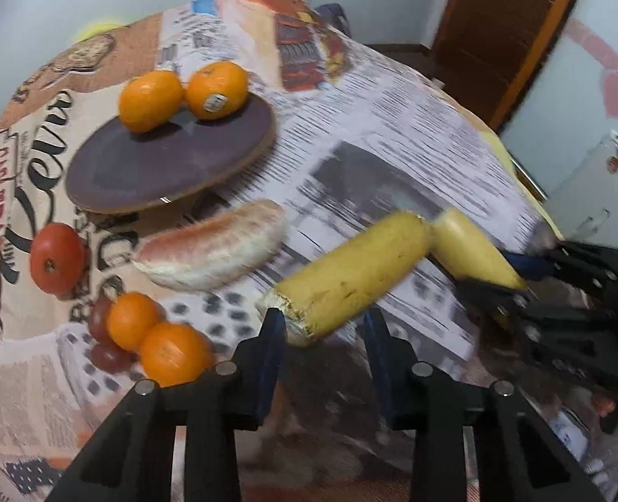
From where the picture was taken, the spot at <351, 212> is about 19.5cm away.
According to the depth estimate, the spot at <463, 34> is 125.0cm from the camera.
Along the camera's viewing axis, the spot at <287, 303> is 12.4cm out.
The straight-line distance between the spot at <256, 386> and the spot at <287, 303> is 5.4cm.
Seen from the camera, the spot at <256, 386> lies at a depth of 7.3cm.
